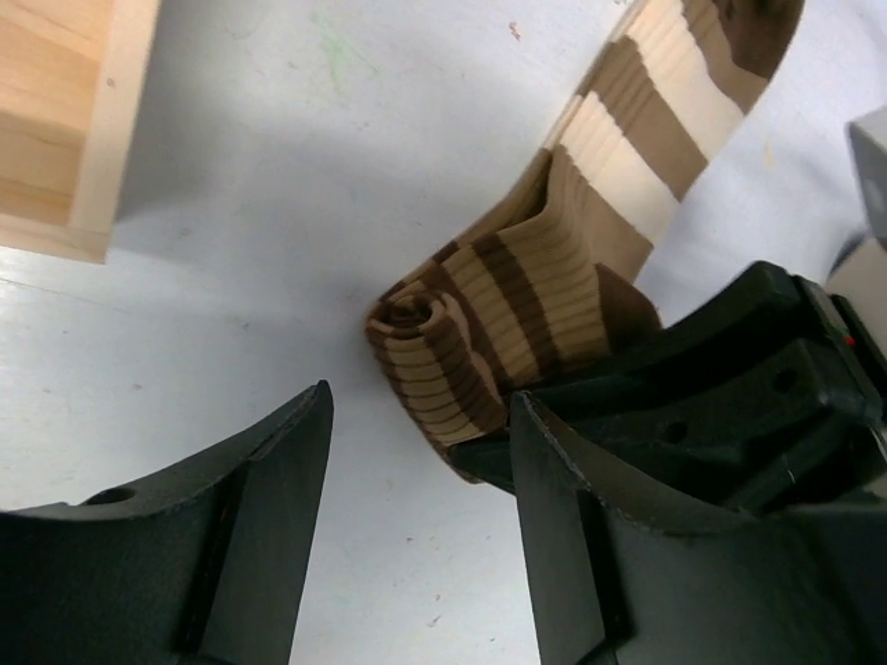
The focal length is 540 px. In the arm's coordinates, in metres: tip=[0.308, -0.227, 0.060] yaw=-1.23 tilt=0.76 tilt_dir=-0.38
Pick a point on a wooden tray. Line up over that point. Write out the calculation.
Wooden tray: pixel (72, 54)
Going straight down, the gripper lands at: (350, 345)
Offset right in the picture ≈ -0.067 m
Offset up in the picture ≈ 0.086 m
Picture right, in the arm's axes = (cos(yaw), sin(yaw)) = (cos(-1.23), sin(-1.23)) = (0.334, -0.942)
Picture up, in the arm's axes = (-sin(yaw), cos(yaw)) = (0.942, 0.334)
Move = offset right * picture right + offset up * picture up = -0.067 * (0.334, -0.942) + 0.086 * (0.942, 0.334) = (0.059, 0.092) m
Target = tip + move = (0.308, -0.227) + (0.059, 0.092) = (0.367, -0.135) m
Distance to move = sqrt(0.059^2 + 0.092^2) = 0.109 m
Lined up already (within 0.02 m)? 0.109 >= 0.02, so no
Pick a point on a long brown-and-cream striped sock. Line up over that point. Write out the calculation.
Long brown-and-cream striped sock: pixel (528, 298)
Going straight down, the gripper lands at: (350, 345)
Offset right in the picture ≈ 0.066 m
Offset up in the picture ≈ 0.013 m
Picture right, in the arm's axes = (cos(yaw), sin(yaw)) = (cos(-1.23), sin(-1.23)) = (0.334, -0.942)
Picture up, in the arm's axes = (-sin(yaw), cos(yaw)) = (0.942, 0.334)
Move = offset right * picture right + offset up * picture up = 0.066 * (0.334, -0.942) + 0.013 * (0.942, 0.334) = (0.034, -0.058) m
Target = tip + move = (0.308, -0.227) + (0.034, -0.058) = (0.342, -0.285) m
Distance to move = sqrt(0.034^2 + (-0.058)^2) = 0.067 m
Lined up already (within 0.02 m)? 0.067 >= 0.02, so no
